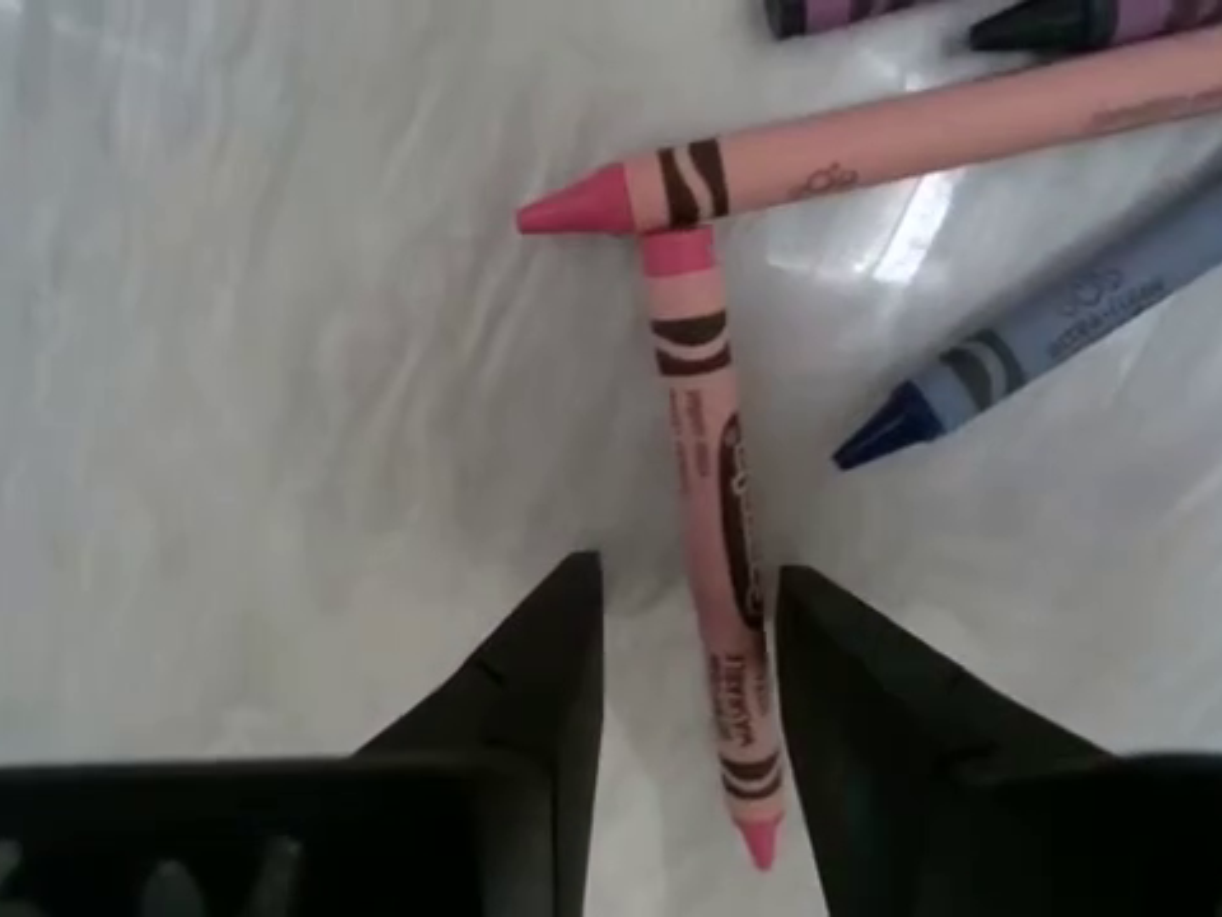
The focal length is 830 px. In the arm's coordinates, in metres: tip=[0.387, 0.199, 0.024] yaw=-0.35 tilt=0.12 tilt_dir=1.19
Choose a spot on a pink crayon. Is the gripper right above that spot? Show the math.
Pink crayon: at (711, 551)
Spot straight below the gripper: (689, 602)
Offset right in the image: about 0.002 m
Offset up in the image: about 0.010 m
Image right, in the arm's axes = (cos(yaw), sin(yaw)) = (cos(-0.35), sin(-0.35)) = (0.939, -0.343)
Image up, in the arm's axes = (-sin(yaw), cos(yaw)) = (0.343, 0.939)
Move = offset right * image right + offset up * image up = 0.002 * (0.939, -0.343) + 0.010 * (0.343, 0.939) = (0.005, 0.009) m
New position = tip + move = (0.387, 0.199) + (0.005, 0.009) = (0.392, 0.208) m
Length of the move = sqrt(0.005^2 + 0.009^2) = 0.010 m
Lined up (within 0.02 m)? 0.010 < 0.02, so yes
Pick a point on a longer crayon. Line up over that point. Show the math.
Longer crayon: at (907, 141)
Spot straight below the gripper: (689, 602)
Offset right in the image: about 0.021 m
Offset up in the image: about 0.057 m
Image right, in the arm's axes = (cos(yaw), sin(yaw)) = (cos(-0.35), sin(-0.35)) = (0.939, -0.343)
Image up, in the arm's axes = (-sin(yaw), cos(yaw)) = (0.343, 0.939)
Move = offset right * image right + offset up * image up = 0.021 * (0.939, -0.343) + 0.057 * (0.343, 0.939) = (0.039, 0.046) m
New position = tip + move = (0.387, 0.199) + (0.039, 0.046) = (0.426, 0.245) m
Length of the move = sqrt(0.039^2 + 0.046^2) = 0.060 m
Lined up to begin with (within 0.02 m)? 0.060 >= 0.02, so no
